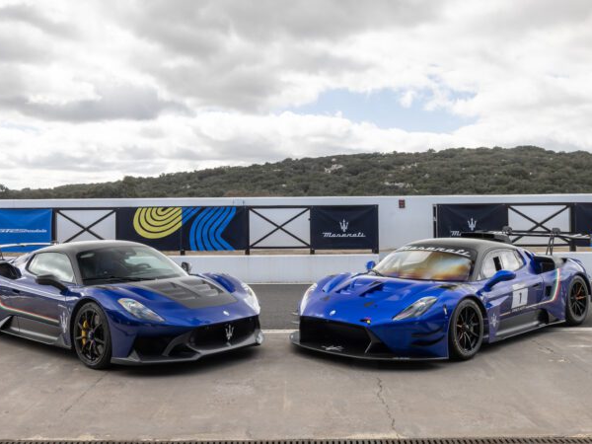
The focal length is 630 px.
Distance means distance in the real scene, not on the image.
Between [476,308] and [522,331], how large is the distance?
1110 mm

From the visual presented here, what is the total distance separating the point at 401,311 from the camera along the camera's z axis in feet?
19.7

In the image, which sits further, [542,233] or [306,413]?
[542,233]

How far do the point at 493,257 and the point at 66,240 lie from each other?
38.3ft

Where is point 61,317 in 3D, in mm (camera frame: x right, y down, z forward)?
(-2366, 962, 6323)

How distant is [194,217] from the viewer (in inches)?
571

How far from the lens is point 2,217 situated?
46.7ft

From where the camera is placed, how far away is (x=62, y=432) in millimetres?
4270

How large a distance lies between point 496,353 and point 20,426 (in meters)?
4.57

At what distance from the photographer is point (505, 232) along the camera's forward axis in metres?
9.10

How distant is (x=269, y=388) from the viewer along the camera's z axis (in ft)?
17.5

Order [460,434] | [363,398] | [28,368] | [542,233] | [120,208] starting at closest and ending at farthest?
[460,434] < [363,398] < [28,368] < [542,233] < [120,208]

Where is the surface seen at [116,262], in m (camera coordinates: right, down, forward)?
(-1.96, 0.45, 6.87)

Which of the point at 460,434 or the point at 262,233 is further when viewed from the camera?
the point at 262,233

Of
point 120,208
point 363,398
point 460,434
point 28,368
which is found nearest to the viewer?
point 460,434

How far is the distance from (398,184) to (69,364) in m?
44.1

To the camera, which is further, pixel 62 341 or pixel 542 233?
pixel 542 233

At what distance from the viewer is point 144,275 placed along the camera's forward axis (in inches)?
267

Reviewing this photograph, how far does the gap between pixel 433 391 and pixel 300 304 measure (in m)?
2.01

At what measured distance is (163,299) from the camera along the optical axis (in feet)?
19.8

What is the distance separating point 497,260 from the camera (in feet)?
24.0

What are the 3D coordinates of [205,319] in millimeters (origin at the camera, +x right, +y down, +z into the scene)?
(-849, 913, 5908)

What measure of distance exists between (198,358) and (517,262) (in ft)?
13.3
